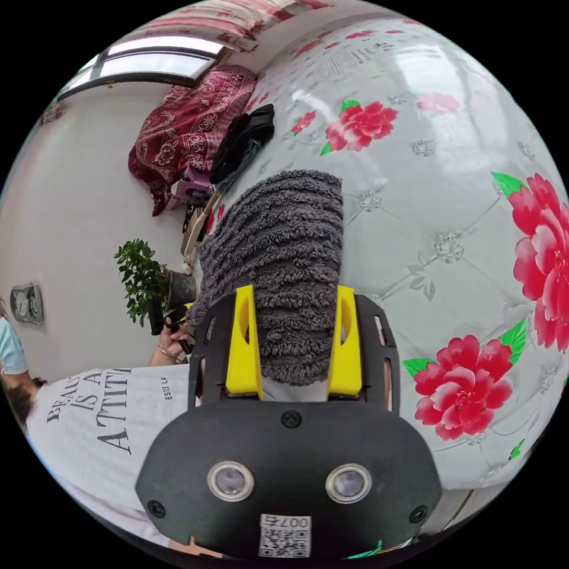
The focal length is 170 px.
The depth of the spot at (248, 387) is 6.1 centimeters.
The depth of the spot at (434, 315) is 13.2 centimeters.
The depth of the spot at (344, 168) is 21.8 centimeters.
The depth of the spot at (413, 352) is 14.4 centimeters.
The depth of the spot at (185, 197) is 86.3 centimeters.
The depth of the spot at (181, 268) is 112.2 centimeters.
